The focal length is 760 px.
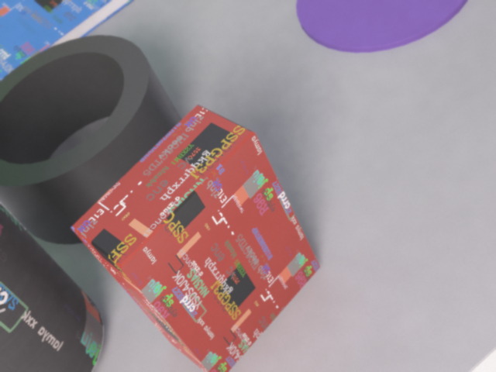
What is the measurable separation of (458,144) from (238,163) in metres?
0.126

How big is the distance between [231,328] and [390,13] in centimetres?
20.1

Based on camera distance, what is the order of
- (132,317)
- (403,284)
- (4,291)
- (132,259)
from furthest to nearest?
(132,317) → (403,284) → (4,291) → (132,259)

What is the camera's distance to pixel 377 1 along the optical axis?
1.365ft

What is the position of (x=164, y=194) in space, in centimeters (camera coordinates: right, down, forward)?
(-2.8, 0.3, 25.7)

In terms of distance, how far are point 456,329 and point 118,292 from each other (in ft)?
0.505

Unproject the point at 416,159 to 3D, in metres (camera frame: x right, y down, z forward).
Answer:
(0.076, -0.012, 0.344)

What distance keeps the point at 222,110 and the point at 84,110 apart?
0.271ft

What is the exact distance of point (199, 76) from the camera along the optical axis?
0.434 m

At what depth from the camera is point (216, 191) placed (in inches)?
10.25

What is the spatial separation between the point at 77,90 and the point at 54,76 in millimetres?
15

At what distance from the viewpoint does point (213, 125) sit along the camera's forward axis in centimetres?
27.0

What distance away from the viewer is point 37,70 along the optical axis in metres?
0.407

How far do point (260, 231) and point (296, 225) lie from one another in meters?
0.021

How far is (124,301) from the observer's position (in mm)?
350

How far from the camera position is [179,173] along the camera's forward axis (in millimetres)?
260

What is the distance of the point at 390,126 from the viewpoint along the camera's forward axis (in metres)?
0.362

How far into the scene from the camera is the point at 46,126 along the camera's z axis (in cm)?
42.6

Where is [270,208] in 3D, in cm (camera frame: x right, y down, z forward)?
(0.9, 0.8, 28.4)

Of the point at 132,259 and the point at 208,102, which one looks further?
the point at 208,102

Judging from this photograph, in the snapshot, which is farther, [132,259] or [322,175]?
[322,175]

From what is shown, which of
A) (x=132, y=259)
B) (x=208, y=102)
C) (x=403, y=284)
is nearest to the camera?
(x=132, y=259)
